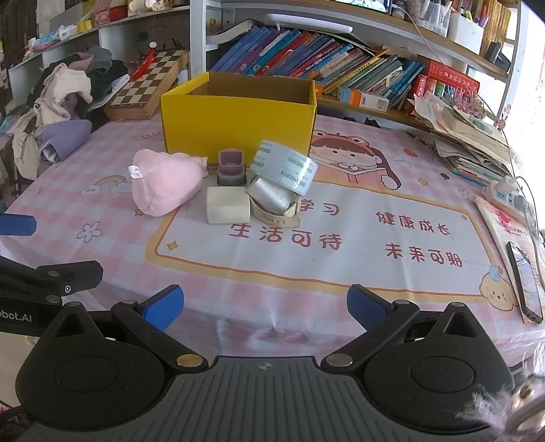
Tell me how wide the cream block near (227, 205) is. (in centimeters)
5.1
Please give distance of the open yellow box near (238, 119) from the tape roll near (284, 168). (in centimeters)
12.1
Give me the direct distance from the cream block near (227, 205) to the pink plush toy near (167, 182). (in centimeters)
7.5
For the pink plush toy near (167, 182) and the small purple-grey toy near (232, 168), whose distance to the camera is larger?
small purple-grey toy
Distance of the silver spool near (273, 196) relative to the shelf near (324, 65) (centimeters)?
55.4
